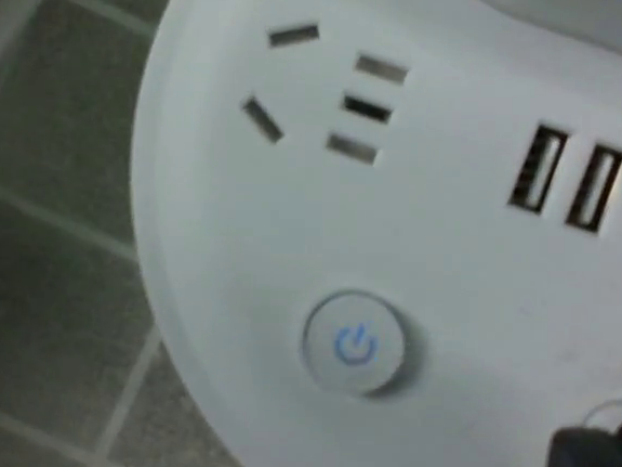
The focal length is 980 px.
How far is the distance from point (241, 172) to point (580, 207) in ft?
0.168

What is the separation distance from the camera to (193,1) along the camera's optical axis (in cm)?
15.3

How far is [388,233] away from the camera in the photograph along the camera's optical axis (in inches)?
5.93

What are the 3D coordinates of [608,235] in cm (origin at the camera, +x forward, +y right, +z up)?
(14.9, 4.4, 0.0)

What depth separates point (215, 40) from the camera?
0.152 metres

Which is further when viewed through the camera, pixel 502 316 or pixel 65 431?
pixel 65 431

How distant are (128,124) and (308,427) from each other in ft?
0.223

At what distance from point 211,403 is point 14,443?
53mm

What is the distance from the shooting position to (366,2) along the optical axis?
0.150 metres

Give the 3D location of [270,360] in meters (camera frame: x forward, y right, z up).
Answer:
(0.153, -0.006, -0.020)

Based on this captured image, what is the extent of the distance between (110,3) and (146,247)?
52 millimetres

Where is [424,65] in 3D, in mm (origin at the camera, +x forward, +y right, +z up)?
(150, 17, 25)

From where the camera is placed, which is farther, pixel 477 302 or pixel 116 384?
pixel 116 384

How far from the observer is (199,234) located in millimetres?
154

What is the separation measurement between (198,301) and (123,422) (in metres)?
0.044

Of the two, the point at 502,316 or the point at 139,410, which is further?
the point at 139,410

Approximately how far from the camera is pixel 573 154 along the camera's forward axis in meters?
0.149

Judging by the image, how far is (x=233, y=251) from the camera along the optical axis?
0.153 m

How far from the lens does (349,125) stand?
15.0 centimetres

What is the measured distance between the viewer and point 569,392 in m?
0.151
